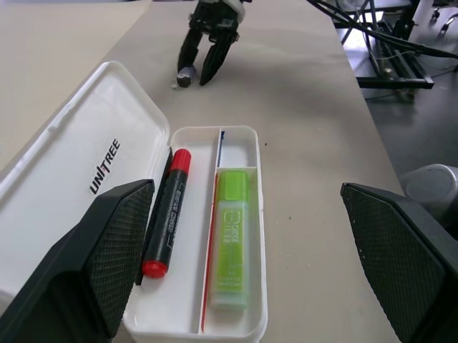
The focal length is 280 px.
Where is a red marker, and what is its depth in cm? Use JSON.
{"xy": [165, 214], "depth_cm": 20.1}
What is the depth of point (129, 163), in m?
0.211
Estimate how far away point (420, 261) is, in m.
0.064
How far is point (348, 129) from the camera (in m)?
0.284
